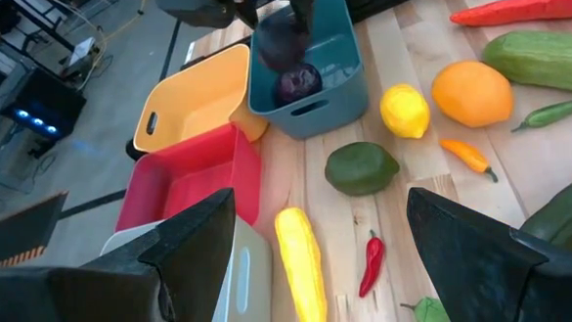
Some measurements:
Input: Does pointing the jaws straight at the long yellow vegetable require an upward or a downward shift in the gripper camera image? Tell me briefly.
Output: Down, in the image.
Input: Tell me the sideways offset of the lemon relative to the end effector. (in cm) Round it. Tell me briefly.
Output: Around 11 centimetres right.
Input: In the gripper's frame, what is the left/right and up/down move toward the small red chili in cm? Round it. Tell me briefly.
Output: Just 6 centimetres right and 14 centimetres down.
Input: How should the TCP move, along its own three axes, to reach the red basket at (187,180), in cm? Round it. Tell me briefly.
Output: It's 17 centimetres left, 16 centimetres down and 35 centimetres forward.
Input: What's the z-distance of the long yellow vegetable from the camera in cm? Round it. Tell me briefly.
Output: Roughly 30 centimetres.
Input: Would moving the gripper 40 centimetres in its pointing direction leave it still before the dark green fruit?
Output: no
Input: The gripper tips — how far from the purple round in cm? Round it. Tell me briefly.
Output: The purple round is 33 centimetres away.
